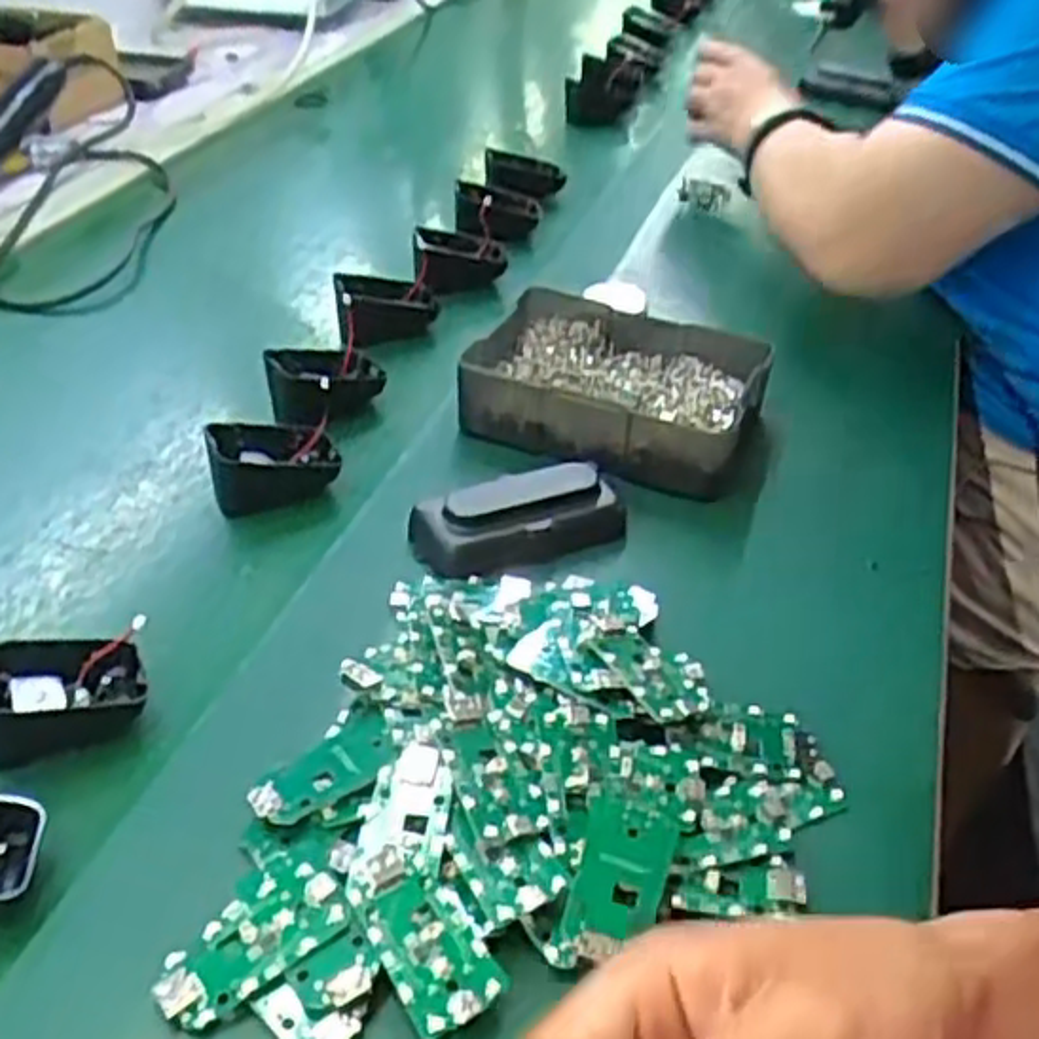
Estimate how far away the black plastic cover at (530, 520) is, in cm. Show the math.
Opposite edges: (409, 546), (618, 497)
Actual span ≈ 10.7 cm
Span in pixels = √((618 - 409)² + (546 - 497)²) = 215 px
Focal length ≈ 1090 px
Depth = focal length × actual span / span in pixels = 1090 × 10.7 / 215 = 54.2 cm
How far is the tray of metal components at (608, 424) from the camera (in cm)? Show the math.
Opposite edges: (464, 352), (755, 429)
Actual span ≈ 17.6 cm
Span in pixels = √((755 - 464)² + (429 - 352)²) = 301 px
Depth = focal length × actual span / span in pixels = 1090 × 17.6 / 301 = 63.7 cm
